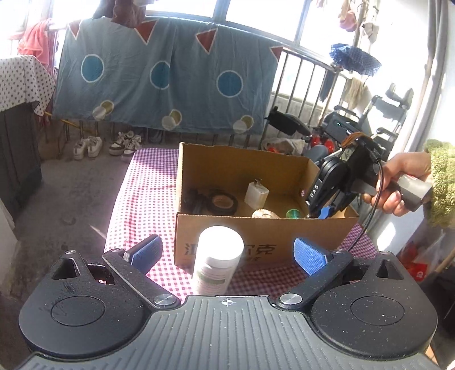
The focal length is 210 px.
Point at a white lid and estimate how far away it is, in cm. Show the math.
Pixel: (220, 246)
Opposite edges: (198, 242), (243, 251)
Size in pixels = √((243 - 198)² + (251 - 242)²) = 46 px
Actual size ≈ 5.0 cm
Distance from the camera = focal length · actual size / size in pixels = 210 · 5.0 / 46 = 22.8 cm
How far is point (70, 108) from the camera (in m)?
1.199
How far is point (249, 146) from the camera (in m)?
1.880
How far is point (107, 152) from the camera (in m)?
1.394
